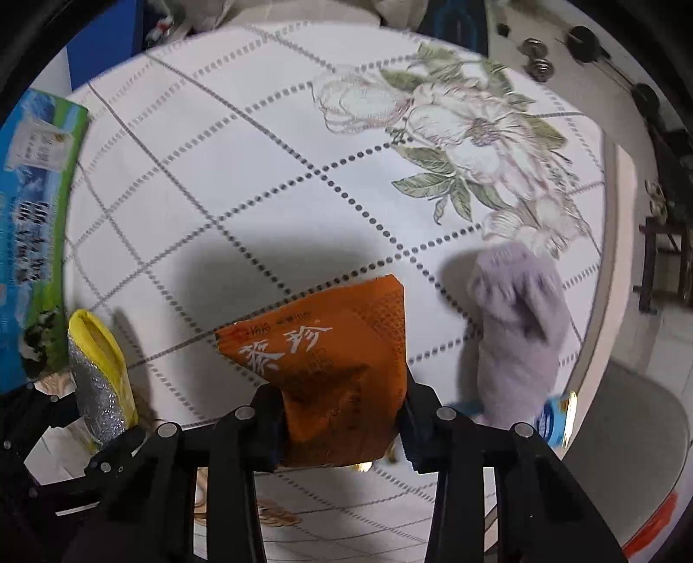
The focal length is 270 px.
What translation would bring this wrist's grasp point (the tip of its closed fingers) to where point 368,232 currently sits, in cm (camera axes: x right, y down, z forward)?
(1.2, -7.1, 1.7)

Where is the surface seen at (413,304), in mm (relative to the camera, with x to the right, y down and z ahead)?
(40, 6, 152)

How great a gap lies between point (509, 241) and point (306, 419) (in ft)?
0.495

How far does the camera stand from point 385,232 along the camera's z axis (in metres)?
0.146

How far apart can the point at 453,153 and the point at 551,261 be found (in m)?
0.100

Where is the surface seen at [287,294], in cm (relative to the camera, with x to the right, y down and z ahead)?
(-3.4, 0.0, 15.5)

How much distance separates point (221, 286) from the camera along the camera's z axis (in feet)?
0.510

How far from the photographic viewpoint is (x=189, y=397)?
172mm

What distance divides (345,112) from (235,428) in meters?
0.167

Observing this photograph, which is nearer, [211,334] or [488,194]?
[488,194]

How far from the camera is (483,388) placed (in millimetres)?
133

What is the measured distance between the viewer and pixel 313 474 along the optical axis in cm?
18.0

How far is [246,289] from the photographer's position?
15.5 centimetres

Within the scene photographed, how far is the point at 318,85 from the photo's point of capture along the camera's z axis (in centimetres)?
13.1

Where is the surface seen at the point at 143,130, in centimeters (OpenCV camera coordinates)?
(-16.2, -13.2, 13.7)

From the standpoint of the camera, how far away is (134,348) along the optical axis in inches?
6.62

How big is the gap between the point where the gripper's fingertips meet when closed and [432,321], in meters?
0.060

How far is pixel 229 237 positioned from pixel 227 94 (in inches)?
4.17

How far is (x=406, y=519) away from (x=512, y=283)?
242 millimetres

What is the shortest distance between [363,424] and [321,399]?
0.017 metres

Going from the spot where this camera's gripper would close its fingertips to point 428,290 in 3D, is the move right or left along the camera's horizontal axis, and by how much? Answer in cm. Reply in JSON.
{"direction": "right", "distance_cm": 4.7}

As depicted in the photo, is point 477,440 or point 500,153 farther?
point 500,153

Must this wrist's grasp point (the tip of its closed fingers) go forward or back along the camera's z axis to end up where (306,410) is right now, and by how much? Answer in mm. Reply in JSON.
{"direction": "back", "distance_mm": 48}

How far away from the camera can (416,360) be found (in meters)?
0.158

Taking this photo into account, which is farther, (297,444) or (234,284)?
(234,284)
